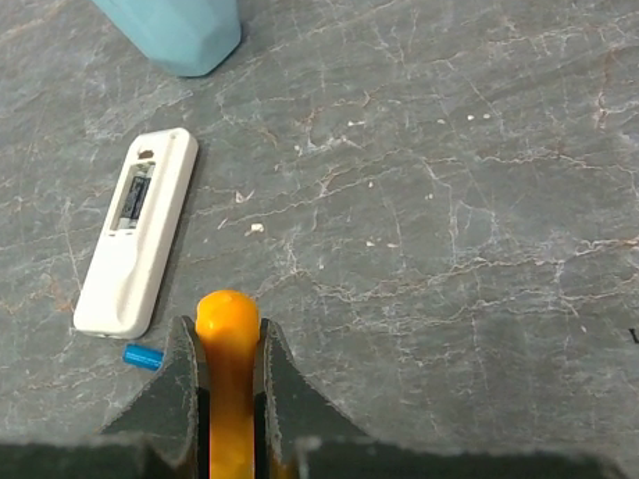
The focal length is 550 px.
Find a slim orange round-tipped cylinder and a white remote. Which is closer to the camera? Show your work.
Slim orange round-tipped cylinder: at (227, 320), depth ≈ 12.5 cm
White remote: at (120, 292), depth ≈ 29.2 cm
Compare the depths: 12.5 < 29.2
Closer: slim orange round-tipped cylinder
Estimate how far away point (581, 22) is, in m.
0.249
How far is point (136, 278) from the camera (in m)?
0.294
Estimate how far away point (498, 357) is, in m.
0.207
